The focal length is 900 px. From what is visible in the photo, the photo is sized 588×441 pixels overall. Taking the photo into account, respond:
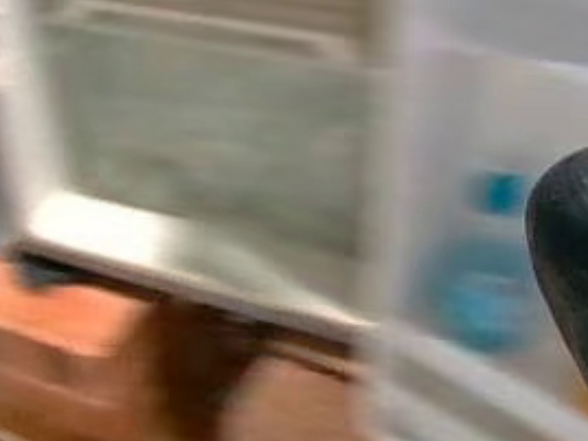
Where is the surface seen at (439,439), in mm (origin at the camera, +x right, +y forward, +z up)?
(96, 621, -147)

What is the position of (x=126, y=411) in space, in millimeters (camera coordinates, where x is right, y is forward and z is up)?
(-176, 927, -197)

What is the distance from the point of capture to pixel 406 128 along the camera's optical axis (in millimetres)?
519

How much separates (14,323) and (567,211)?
85.5cm

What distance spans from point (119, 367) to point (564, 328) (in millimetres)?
828

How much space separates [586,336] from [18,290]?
0.885m

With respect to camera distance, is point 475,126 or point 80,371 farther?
point 80,371

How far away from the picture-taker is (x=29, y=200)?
0.903 metres

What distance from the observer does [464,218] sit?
57.7 centimetres

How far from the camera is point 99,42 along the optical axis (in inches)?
33.45

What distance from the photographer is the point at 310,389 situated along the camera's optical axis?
829mm

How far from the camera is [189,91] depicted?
849mm

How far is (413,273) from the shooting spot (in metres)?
0.593

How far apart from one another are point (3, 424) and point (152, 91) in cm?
40.2

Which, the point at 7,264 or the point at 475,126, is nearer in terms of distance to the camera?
the point at 475,126

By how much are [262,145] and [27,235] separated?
268 mm

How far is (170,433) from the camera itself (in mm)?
988

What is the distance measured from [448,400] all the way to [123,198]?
46.4cm

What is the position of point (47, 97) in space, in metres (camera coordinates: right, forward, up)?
(-0.250, 0.879, 0.125)

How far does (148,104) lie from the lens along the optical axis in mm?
877
